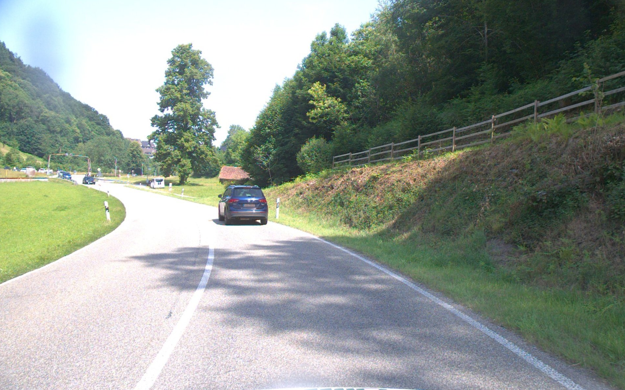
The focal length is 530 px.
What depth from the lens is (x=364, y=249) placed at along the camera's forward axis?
43.2 feet

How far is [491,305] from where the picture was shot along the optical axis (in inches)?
269

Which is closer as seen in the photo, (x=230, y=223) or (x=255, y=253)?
(x=255, y=253)

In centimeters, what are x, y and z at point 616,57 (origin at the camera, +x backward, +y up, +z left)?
(-1788, 446, -1035)

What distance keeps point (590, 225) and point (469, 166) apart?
295 inches

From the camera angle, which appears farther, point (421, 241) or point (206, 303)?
point (421, 241)

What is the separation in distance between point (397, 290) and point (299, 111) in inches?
1666

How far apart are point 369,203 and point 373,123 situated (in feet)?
74.4

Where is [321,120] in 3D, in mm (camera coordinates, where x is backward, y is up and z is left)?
(-46821, 6317, -794)

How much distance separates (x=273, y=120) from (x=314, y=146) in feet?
38.5

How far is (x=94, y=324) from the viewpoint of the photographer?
6.13 m

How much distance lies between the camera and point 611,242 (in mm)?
8547

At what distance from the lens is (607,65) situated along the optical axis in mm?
17966

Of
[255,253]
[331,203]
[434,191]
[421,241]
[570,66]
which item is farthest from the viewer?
[331,203]

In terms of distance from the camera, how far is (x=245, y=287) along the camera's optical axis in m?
8.38

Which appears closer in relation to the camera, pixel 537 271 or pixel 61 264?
pixel 537 271

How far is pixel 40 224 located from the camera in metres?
29.6

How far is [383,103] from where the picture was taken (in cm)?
4349

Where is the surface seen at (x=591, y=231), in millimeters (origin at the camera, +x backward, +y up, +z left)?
(-9272, -613, -4920)

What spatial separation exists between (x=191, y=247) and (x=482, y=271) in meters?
8.03

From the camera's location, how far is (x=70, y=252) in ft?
44.1

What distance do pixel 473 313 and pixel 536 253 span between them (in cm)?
420

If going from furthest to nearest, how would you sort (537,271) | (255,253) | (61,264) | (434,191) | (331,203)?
(331,203) > (434,191) > (255,253) > (61,264) > (537,271)
